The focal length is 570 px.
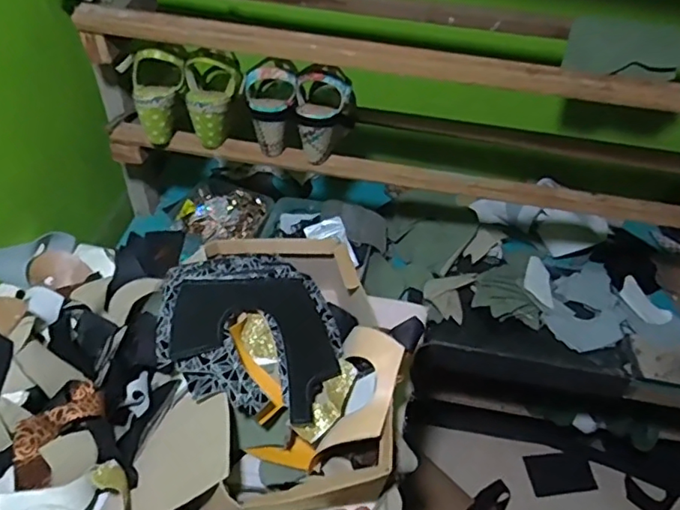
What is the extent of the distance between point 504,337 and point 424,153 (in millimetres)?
473

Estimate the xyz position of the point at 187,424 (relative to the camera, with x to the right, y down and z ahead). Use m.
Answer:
(-0.173, 0.191, 0.640)

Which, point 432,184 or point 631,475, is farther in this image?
point 631,475

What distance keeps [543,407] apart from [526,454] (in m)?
0.271

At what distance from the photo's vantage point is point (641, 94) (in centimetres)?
74.8

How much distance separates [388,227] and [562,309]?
0.358 m

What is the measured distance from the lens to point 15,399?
63.7 centimetres

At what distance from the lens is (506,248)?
1.136m

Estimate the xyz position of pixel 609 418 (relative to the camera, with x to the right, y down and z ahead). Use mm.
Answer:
(614, 372, 1295)

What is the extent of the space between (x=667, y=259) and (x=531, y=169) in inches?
13.68

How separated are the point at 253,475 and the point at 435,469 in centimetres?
84.2

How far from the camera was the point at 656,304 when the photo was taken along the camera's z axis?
3.548ft

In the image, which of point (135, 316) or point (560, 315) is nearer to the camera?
point (135, 316)

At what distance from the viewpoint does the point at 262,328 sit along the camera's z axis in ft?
2.251

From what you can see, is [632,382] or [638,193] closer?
[632,382]

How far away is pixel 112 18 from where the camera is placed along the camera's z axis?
791 mm

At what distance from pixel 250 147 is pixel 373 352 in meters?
0.435

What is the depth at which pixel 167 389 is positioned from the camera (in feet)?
2.223

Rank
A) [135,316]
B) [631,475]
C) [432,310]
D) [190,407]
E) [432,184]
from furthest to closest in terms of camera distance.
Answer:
[631,475], [432,310], [432,184], [135,316], [190,407]

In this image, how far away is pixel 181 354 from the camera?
0.625m

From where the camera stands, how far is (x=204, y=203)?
1.069 metres

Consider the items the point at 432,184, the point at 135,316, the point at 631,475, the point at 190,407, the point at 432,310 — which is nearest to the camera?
the point at 190,407

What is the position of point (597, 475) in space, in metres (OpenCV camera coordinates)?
(0.685, 0.584, 1.507)
